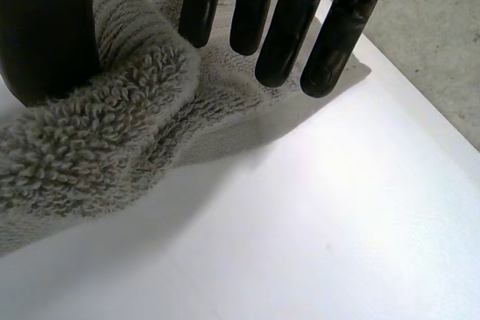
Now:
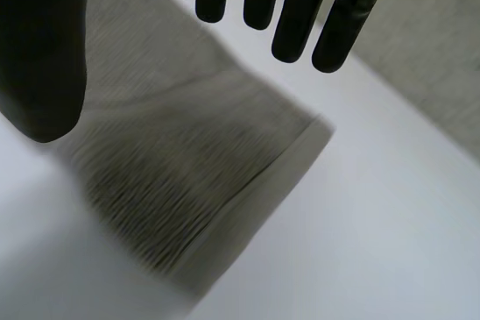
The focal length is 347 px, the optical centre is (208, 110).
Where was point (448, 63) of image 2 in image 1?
[446, 33]
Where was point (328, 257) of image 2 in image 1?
[334, 217]
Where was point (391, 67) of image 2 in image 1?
[387, 35]
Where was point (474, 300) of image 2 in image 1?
[466, 265]
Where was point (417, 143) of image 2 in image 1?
[410, 112]
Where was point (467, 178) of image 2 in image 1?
[455, 149]
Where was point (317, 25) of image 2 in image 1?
out of view
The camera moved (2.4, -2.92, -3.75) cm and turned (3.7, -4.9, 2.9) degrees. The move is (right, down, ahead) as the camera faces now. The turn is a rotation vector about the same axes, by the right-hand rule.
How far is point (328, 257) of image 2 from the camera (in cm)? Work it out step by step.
Match in image 1: (334, 217)
Lens distortion: small
With the camera's turn undone = (334, 217) rotated by (-3.7, 4.9, -2.9) degrees = (378, 239)
Disparity in x = 378 - 328 = 50 px
Pixels from centre = 378 - 208 = 170 px
Depth = (focal length * move right - pixels from centre * move ahead) / disparity = (347 * 2.4 - 170 * (-3.75)) / 50 = (832.8 - (-637.5)) / 50 = 1470.3 / 50 = 29.4 cm
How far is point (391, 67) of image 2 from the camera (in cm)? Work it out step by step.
Match in image 1: (387, 35)
Lens distortion: small
With the camera's turn undone = (387, 35) rotated by (-3.7, 4.9, -2.9) degrees = (420, 45)
Disparity in x = 420 - 391 = 29 px
Pixels from centre = 420 - 208 = 212 px
Depth = (focal length * move right - pixels from centre * move ahead) / disparity = (347 * 2.4 - 212 * (-3.75)) / 29 = (832.8 - (-795)) / 29 = 1627.8 / 29 = 56.1 cm
